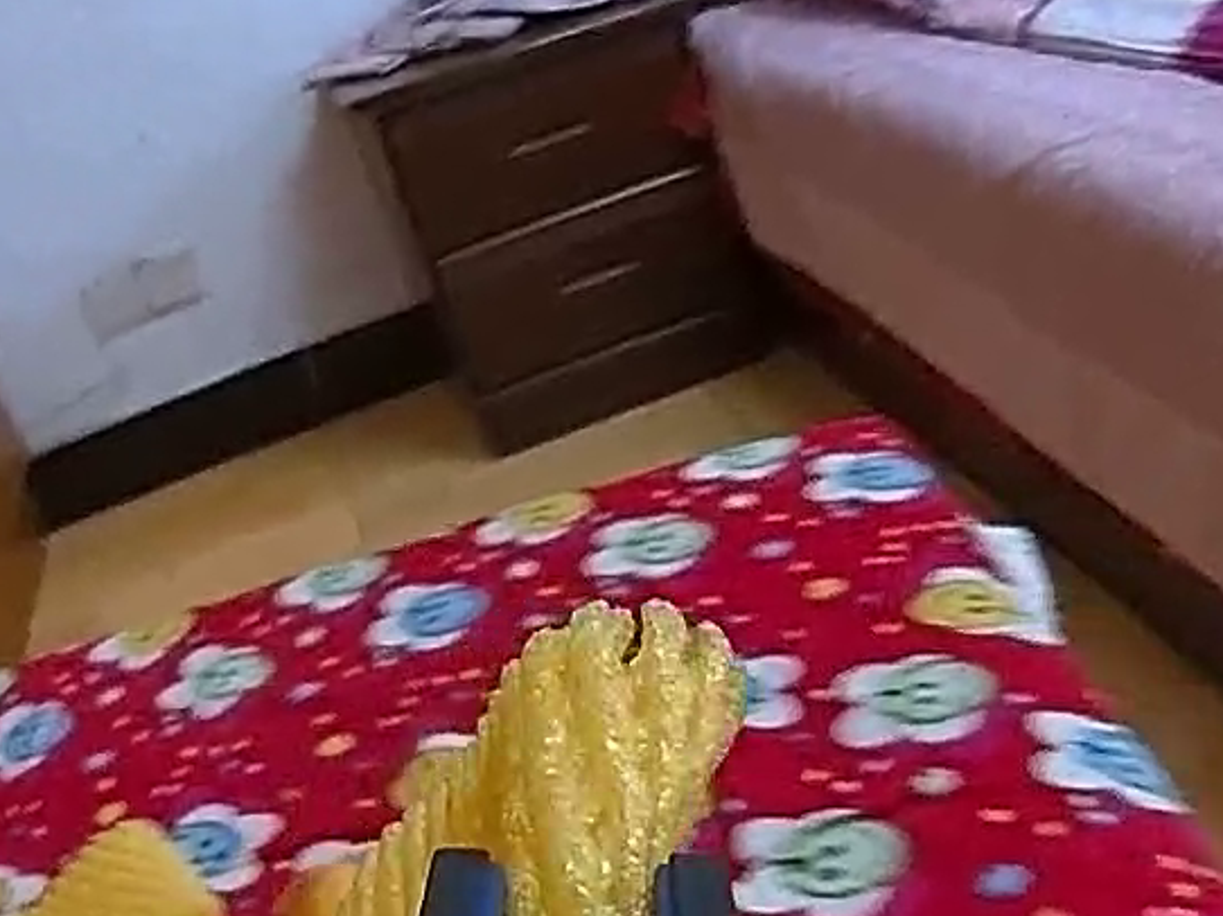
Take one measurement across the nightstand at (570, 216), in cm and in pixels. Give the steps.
True span ≈ 49.9 cm
Edges: (509, 41), (636, 403)
Apparent span = √((636 - 509)² + (403 - 41)²) = 384 px
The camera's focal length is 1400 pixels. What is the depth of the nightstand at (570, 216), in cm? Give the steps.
Distance from the camera = focal length · true span / apparent span = 1400 · 49.9 / 384 = 181.9 cm
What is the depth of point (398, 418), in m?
2.039
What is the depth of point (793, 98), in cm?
145.0
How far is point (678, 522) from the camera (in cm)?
44.9
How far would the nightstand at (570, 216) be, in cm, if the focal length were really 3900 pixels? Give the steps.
Distance from the camera = focal length · true span / apparent span = 3900 · 49.9 / 384 = 506.8 cm
